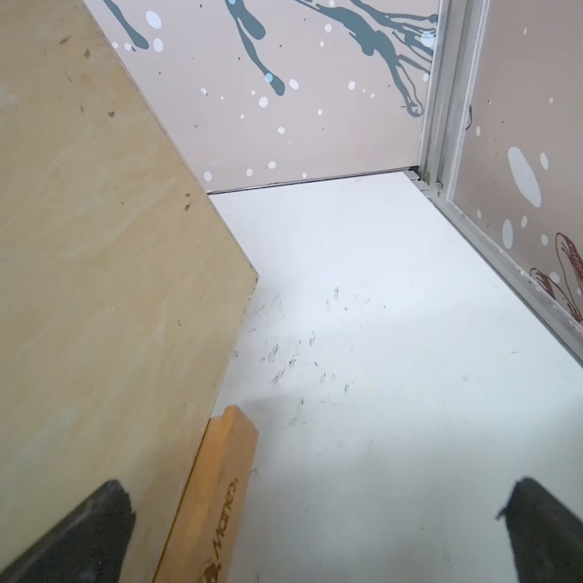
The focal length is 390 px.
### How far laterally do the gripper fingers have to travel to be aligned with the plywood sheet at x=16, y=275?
8.7 cm left

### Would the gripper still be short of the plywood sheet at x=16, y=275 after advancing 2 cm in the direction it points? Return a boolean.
True

